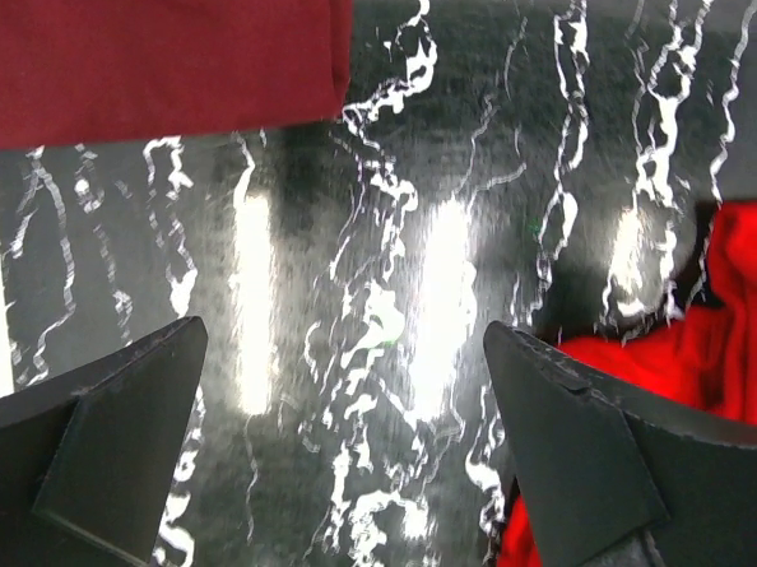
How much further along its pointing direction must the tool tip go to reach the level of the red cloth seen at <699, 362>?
0.069 metres or so.
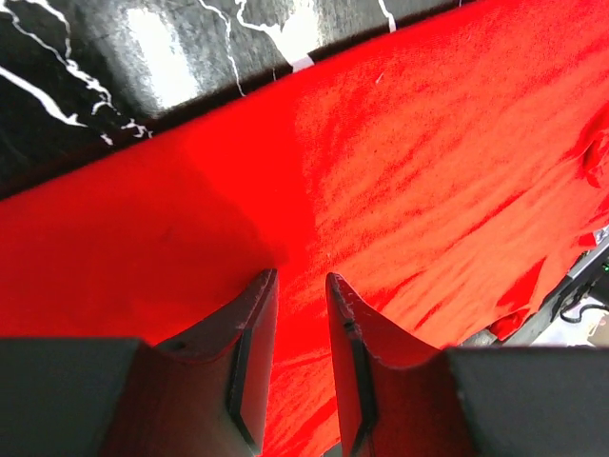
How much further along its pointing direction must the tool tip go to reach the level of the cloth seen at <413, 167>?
0.054 metres or so.
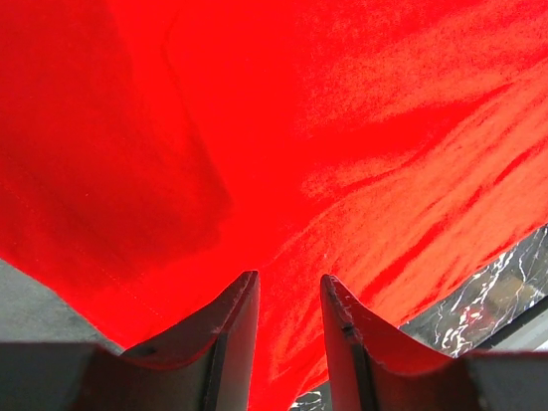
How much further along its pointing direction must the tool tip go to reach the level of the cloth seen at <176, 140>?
0.023 metres or so.
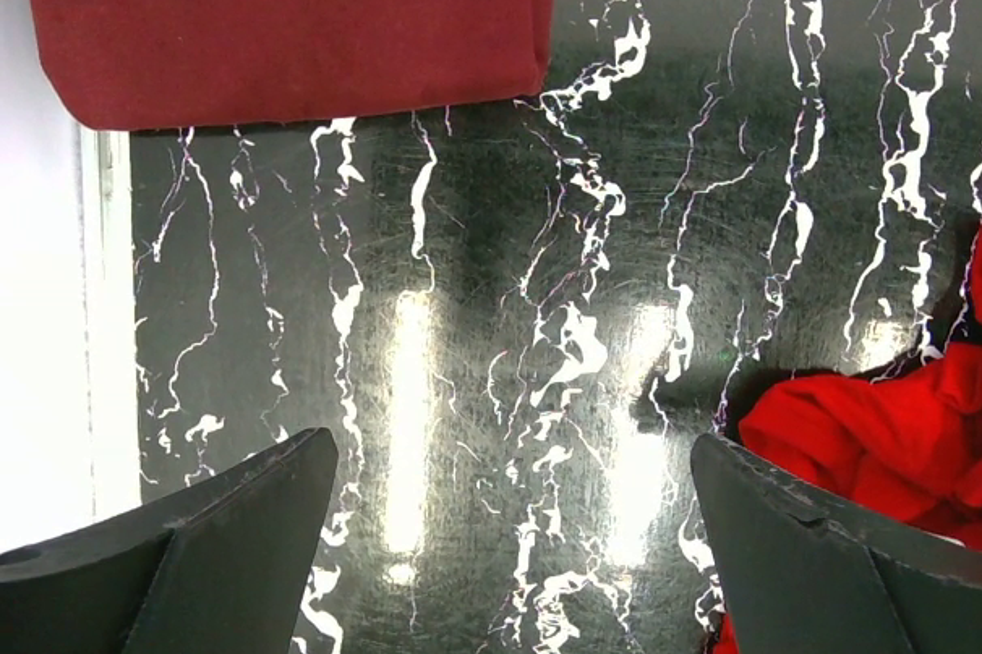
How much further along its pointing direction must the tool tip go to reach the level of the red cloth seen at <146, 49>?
0.206 metres or so.
